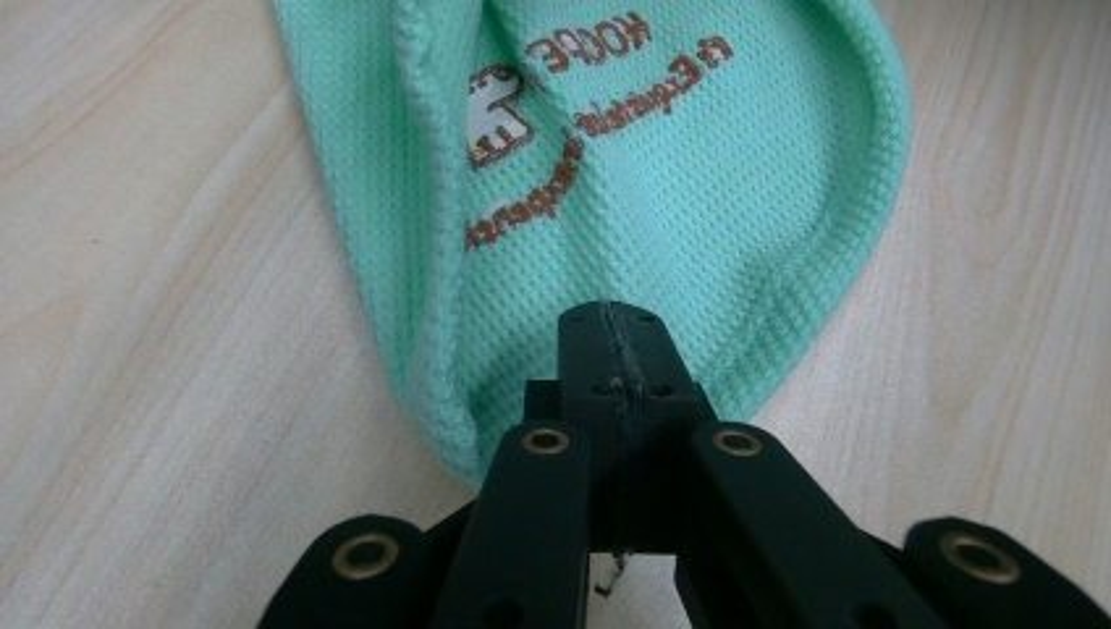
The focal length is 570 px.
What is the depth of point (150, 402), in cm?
10.3
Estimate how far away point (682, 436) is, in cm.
7.7
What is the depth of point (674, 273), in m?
0.121
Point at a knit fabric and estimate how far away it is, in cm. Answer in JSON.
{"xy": [585, 150], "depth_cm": 12.2}
